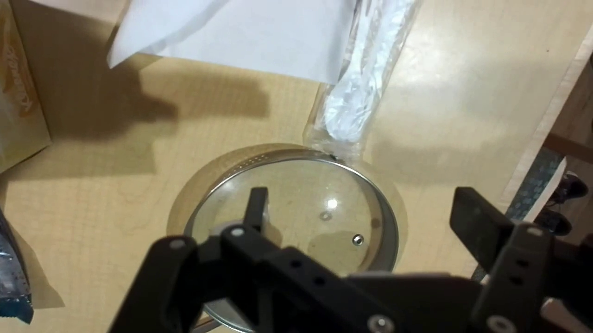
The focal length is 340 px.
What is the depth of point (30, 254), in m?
0.320
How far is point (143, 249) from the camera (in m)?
0.334
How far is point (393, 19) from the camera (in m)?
0.275
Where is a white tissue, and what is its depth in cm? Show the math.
Position in the image: (283, 37)
Endpoints: (120, 24), (346, 42)
Apparent span = √((346 − 120)² + (42 − 24)²) = 227 px
Real span ≈ 17.3 cm
Distance from the camera = focal length × real span ÷ apparent span = 340 × 17.3 ÷ 227 = 25.9 cm
